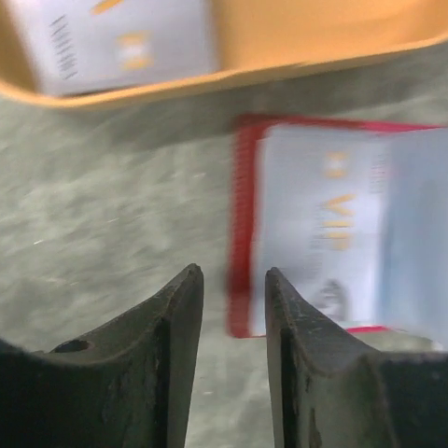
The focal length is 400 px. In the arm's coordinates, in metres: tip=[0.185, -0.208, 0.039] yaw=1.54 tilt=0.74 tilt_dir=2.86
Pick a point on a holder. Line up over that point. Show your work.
Holder: at (233, 281)
Going straight down, the gripper lands at: (219, 250)
Error right in the image ≈ 0.006 m
Error up in the image ≈ -0.015 m
Image right, in the arm's axes = (cos(yaw), sin(yaw)) = (cos(1.54), sin(1.54)) = (0.031, 1.000)
Image up, in the arm's axes = (-sin(yaw), cos(yaw)) = (-1.000, 0.031)
Move = error right × image right + error up × image up = 0.006 × (0.031, 1.000) + (-0.015) × (-1.000, 0.031) = (0.015, 0.006) m
Target = tip + move = (0.185, -0.208) + (0.015, 0.006) = (0.200, -0.202) m
Distance to move = √(0.015² + 0.006²) = 0.016 m
Lined up to begin with (within 0.02 m)? 0.016 < 0.02, so yes
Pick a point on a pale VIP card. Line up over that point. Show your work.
Pale VIP card: at (323, 224)
Going straight down, the gripper lands at: (219, 250)
Error right in the image ≈ 0.046 m
Error up in the image ≈ 0.012 m
Image right, in the arm's axes = (cos(yaw), sin(yaw)) = (cos(1.54), sin(1.54)) = (0.031, 1.000)
Image up, in the arm's axes = (-sin(yaw), cos(yaw)) = (-1.000, 0.031)
Move = error right × image right + error up × image up = 0.046 × (0.031, 1.000) + 0.012 × (-1.000, 0.031) = (-0.011, 0.046) m
Target = tip + move = (0.185, -0.208) + (-0.011, 0.046) = (0.174, -0.162) m
Distance to move = √((-0.011)² + 0.046²) = 0.047 m
Lined up to begin with (within 0.02 m)? 0.047 ≥ 0.02, so no
